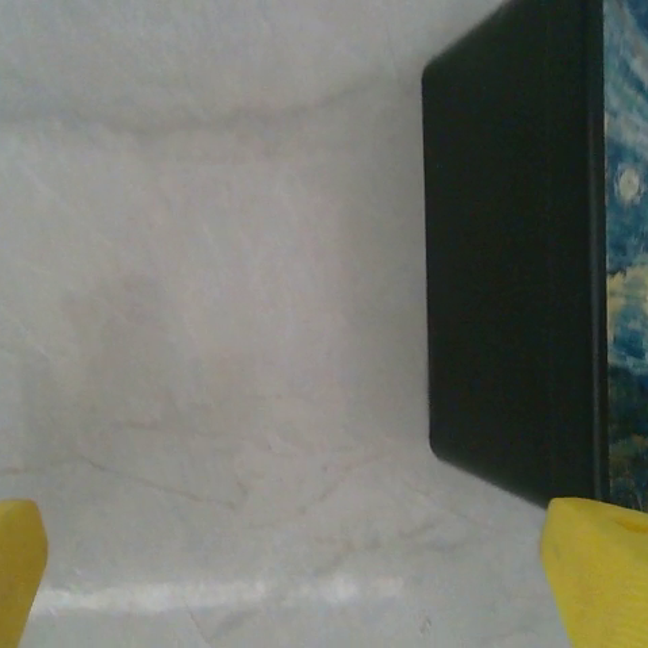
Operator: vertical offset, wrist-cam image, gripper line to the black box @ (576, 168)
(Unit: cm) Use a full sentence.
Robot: The vertical component of the black box @ (576, 168)'s offset from the gripper axis, in the wrist image, is 4.8 centimetres up.
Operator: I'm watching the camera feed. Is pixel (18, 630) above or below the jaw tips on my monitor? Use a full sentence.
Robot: Pixel (18, 630) appears below the jaw tips in the photo.
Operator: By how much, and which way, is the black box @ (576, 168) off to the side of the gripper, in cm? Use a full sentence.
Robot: The horizontal offset in the image from the tool tip to the black box @ (576, 168) is 7.8 centimetres to the right.
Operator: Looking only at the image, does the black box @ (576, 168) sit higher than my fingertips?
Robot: Yes.
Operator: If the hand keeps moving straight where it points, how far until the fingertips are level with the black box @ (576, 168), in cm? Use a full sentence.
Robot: Only counting the approach direction, the black box @ (576, 168) is forward of the fingertip plane by 8.1 centimetres.
